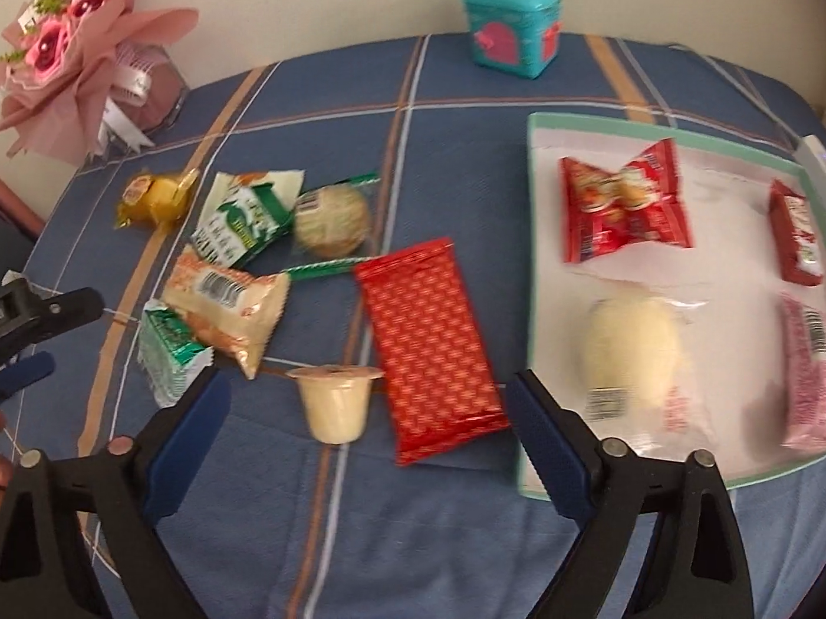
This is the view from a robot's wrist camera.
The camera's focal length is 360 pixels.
The true width of the long red packet at pixel column 440, row 386 is 0.054m.
The range from the camera to the long red packet at pixel column 440, row 386 is 0.172m.
